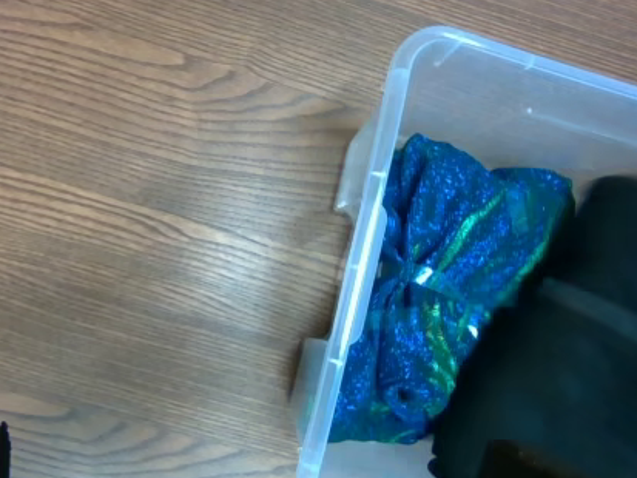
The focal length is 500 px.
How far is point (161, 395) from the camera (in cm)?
38.4
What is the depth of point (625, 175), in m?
0.36
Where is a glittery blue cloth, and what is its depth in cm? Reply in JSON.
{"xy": [474, 218], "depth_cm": 33.5}
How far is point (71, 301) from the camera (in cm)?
37.7
